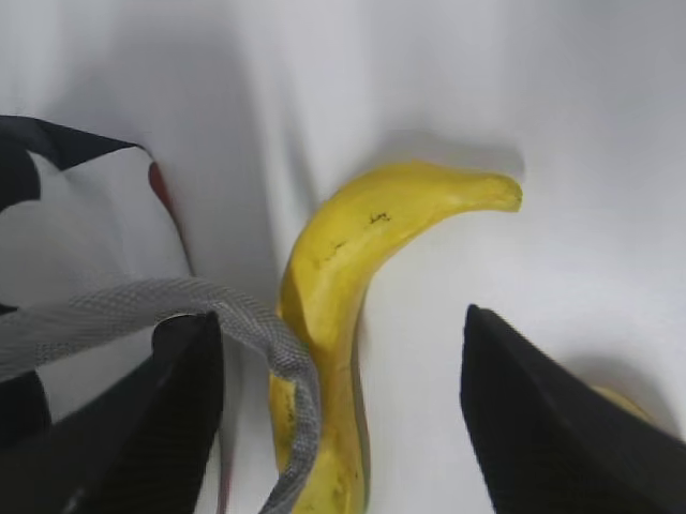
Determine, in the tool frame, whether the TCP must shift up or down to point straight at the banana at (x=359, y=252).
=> Move down.
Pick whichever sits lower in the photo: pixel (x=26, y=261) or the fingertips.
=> The fingertips are lower in the photo.
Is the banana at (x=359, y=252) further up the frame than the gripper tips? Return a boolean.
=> True.
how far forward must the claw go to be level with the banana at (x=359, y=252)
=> 91 mm from the fingertips.
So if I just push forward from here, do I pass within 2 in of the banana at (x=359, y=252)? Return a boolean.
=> True
